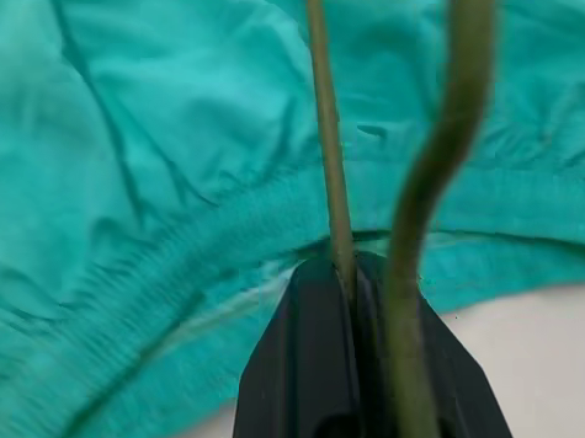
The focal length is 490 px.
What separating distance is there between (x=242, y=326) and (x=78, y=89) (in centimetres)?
8.0

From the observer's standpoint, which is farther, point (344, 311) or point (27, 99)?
point (27, 99)

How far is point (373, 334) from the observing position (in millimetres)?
71

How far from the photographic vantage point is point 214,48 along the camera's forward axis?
14.1cm

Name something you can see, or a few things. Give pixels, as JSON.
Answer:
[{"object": "thin wire", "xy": [329, 170]}]

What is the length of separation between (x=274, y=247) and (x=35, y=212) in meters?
0.065

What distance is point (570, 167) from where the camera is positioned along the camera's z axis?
0.519 feet

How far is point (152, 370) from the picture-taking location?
5.04 inches

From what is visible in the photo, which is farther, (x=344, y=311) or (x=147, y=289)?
(x=147, y=289)

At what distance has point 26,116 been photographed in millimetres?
137

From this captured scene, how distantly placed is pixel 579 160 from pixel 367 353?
0.128m

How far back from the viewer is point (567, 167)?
0.158 meters

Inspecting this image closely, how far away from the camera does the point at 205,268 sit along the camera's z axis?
0.421 ft

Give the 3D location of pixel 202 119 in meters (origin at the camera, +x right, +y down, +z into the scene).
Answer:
(-0.024, -0.027, 0.131)

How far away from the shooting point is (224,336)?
0.422ft

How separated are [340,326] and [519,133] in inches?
4.59

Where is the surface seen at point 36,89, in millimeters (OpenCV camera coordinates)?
(-73, -37, 136)
